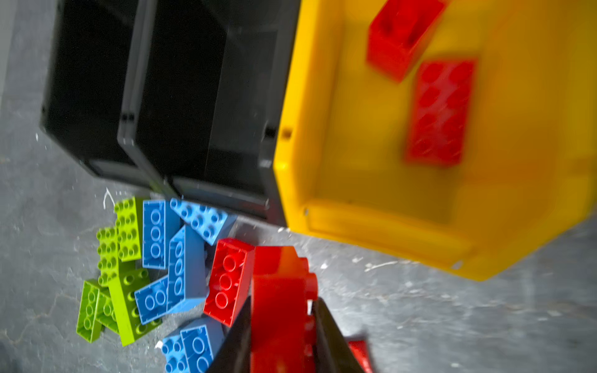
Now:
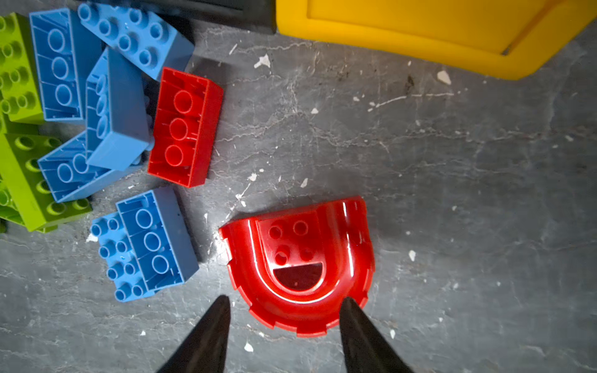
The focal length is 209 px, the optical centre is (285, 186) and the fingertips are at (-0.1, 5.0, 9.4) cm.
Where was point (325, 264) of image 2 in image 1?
out of view
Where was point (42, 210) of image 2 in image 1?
[133, 331]
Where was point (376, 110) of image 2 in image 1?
[372, 271]
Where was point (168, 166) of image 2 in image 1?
[217, 308]
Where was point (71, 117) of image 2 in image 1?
[158, 265]
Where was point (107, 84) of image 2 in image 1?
[183, 249]
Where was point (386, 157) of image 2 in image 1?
[385, 310]
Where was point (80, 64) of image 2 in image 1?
[167, 232]
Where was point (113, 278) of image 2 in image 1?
out of view
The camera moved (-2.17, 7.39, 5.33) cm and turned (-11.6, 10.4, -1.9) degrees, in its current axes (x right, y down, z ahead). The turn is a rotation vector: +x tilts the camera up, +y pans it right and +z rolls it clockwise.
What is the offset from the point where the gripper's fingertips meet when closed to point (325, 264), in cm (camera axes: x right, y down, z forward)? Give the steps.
In image 1: out of view, so can't triangulate
Depth by eye ≈ 13.3 cm
Right of the camera ≈ 2.6 cm
Down from the camera ≈ 4.7 cm
From the fingertips = (right, down, depth) - fingertips = (2.6, 4.7, 13.3) - (-0.1, 5.0, 9.4) = (2.7, -0.3, 3.9) cm
Would closing now pinch that exact spot? no
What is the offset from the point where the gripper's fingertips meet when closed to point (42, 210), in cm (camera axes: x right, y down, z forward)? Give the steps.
In image 1: (133, 331)
Lens distortion: small, but non-square pixels can throw off triangulation
Depth by eye ≈ 14.8 cm
Right of the camera = (x - centre x) * depth / focal length = (42 - 285) * 14.8 / 209 = -17.2 cm
Down from the camera = (y - centre y) * depth / focal length = (210 - 186) * 14.8 / 209 = 1.7 cm
From the fingertips = (right, down, depth) - fingertips = (-17.2, 1.7, 14.8) - (-0.1, 5.0, 9.4) = (-17.1, -3.3, 5.4) cm
Would closing now pinch that exact spot? no
